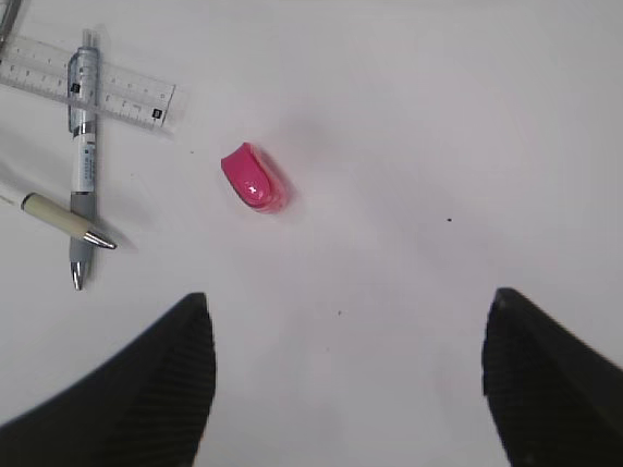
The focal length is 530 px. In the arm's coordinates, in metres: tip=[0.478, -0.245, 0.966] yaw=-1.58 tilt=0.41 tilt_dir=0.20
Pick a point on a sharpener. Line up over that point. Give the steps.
Sharpener: at (254, 179)
Going straight down, the gripper lands at: (367, 229)
Error right in the image: about -0.056 m
Error up in the image: about 0.028 m
Image right, in the arm's axes = (cos(yaw), sin(yaw)) = (cos(-1.58), sin(-1.58)) = (-0.009, -1.000)
Image up, in the arm's axes = (-sin(yaw), cos(yaw)) = (1.000, -0.009)
Move = error right * image right + error up * image up = -0.056 * (-0.009, -1.000) + 0.028 * (1.000, -0.009) = (0.029, 0.056) m
New position = tip + move = (0.478, -0.245) + (0.029, 0.056) = (0.507, -0.189) m
Distance to move = sqrt(0.029^2 + 0.056^2) = 0.063 m
Already lined up (within 0.02 m)? 0.063 >= 0.02, so no
